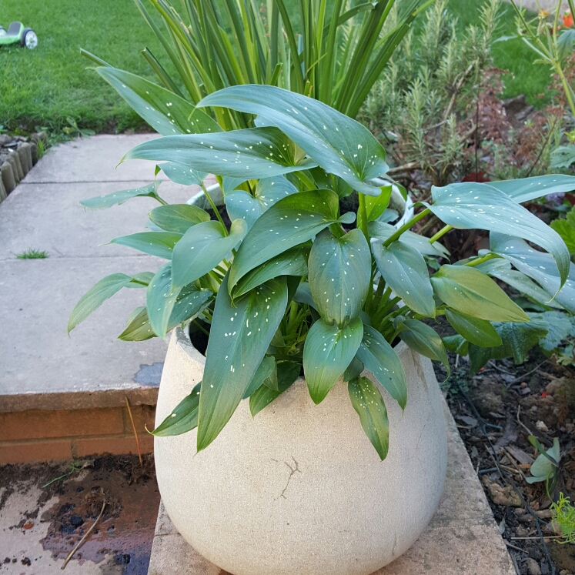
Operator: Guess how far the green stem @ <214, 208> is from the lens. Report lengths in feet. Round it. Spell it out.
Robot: four feet
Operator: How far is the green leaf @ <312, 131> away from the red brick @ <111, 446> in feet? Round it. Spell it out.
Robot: three feet
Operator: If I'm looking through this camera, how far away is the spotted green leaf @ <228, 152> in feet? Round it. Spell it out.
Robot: four feet
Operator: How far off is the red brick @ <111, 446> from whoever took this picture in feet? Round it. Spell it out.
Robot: six feet
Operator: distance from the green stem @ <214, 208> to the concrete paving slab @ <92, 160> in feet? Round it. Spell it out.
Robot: six feet
